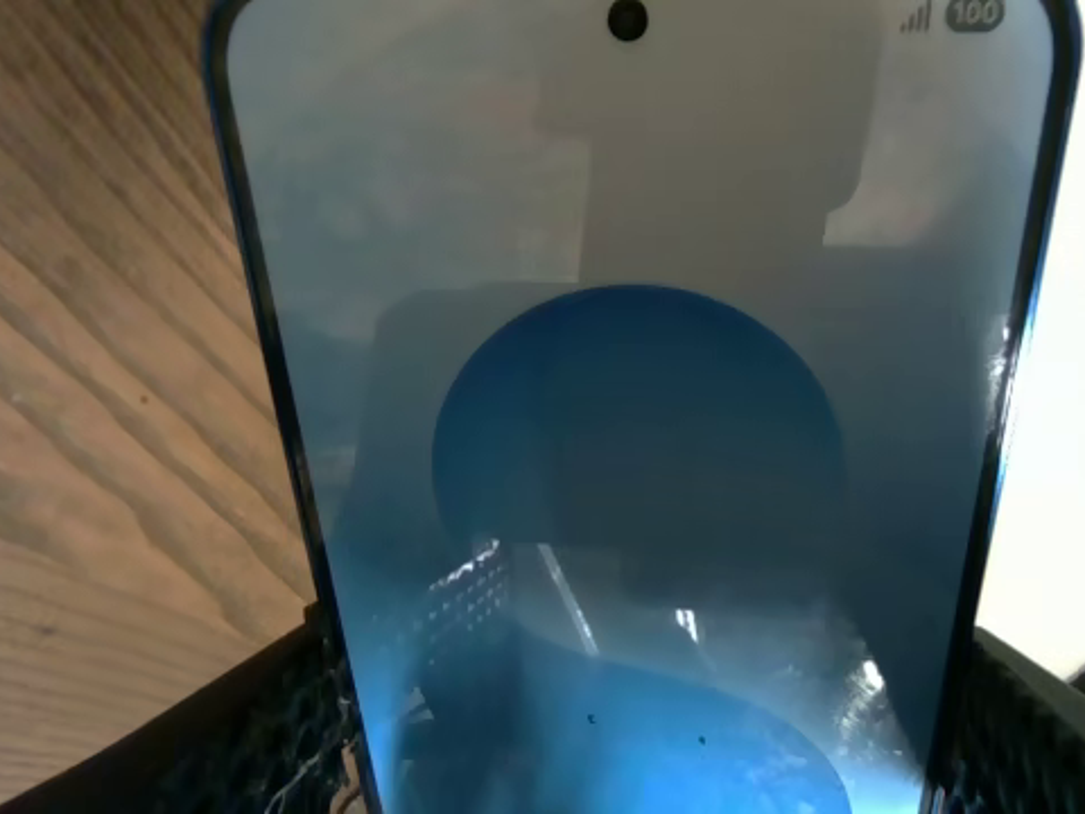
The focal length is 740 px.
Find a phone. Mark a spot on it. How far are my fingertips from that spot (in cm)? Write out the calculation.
Where the fingertips would meet: at (643, 668), depth: about 9.5 cm
Phone: at (640, 227), depth: about 6.9 cm
Forward = object depth - fingertip depth = 6.9 - 9.5 = -2.6 cm
Right of the fingertips: about 0.0 cm
Down from the fingertips: about -5.1 cm
Total distance = sqrt(forward^2 + right^2 + down^2) = sqrt((-2.6)^2 + 0.0^2 + (-5.1)^2) = 5.7 cm
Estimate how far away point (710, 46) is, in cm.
6.3
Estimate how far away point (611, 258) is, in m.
0.071
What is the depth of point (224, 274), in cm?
19.7
